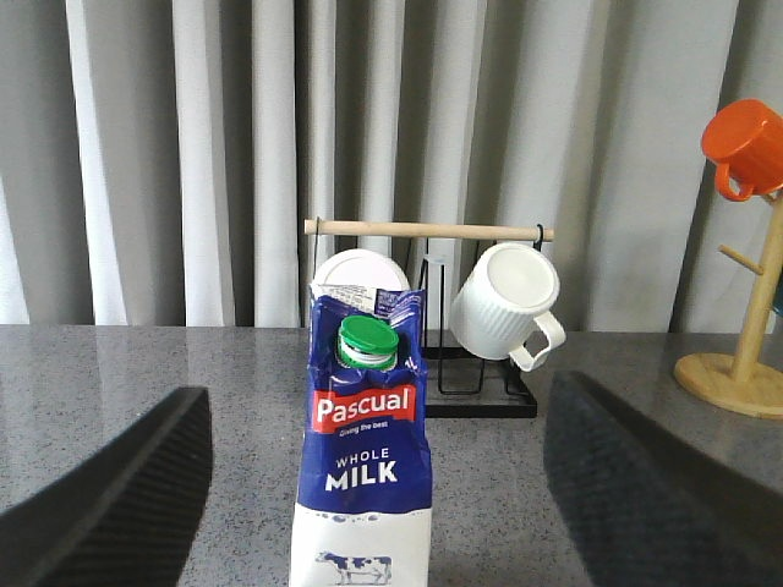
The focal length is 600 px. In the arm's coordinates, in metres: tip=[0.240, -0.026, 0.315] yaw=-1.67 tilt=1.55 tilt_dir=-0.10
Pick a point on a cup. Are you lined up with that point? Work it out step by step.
Cup: at (509, 292)
Where the gripper would land if lowered vertically: below the picture
Gap right in the picture ≈ 0.121 m
Gap up in the picture ≈ 0.388 m
Picture right, in the arm's axes = (cos(yaw), sin(yaw)) = (cos(-1.67), sin(-1.67)) = (-0.099, -0.995)
Picture up, in the arm's axes = (-sin(yaw), cos(yaw)) = (0.995, -0.099)
Move = gap right × picture right + gap up × picture up = 0.121 × (-0.099, -0.995) + 0.388 × (0.995, -0.099) = (0.374, -0.159) m
Goal = tip + move = (0.240, -0.026) + (0.374, -0.159) = (0.614, -0.185) m
Distance to move = √(0.374² + (-0.159)²) = 0.406 m
Lined up (within 0.02 m)? 0.406 ≥ 0.02, so no
